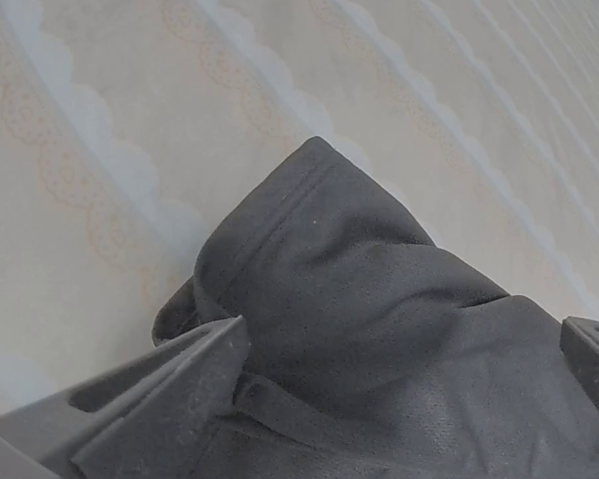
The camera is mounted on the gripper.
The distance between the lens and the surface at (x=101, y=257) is 12 cm.
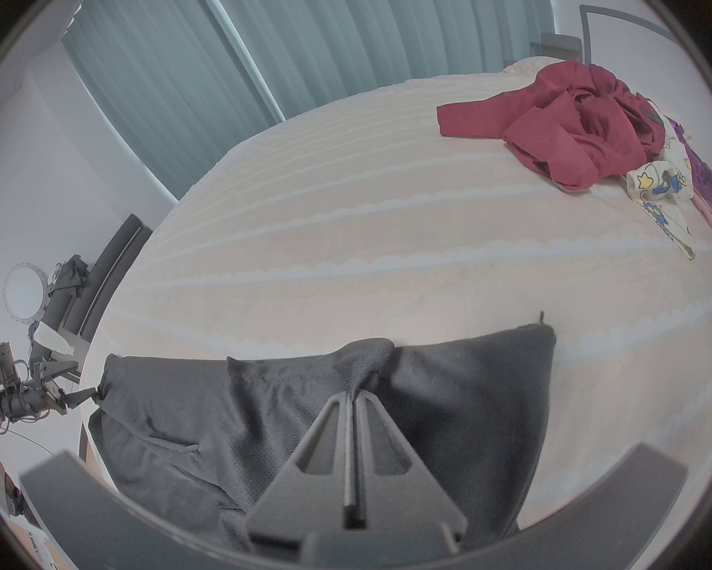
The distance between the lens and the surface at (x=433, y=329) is 13 cm.
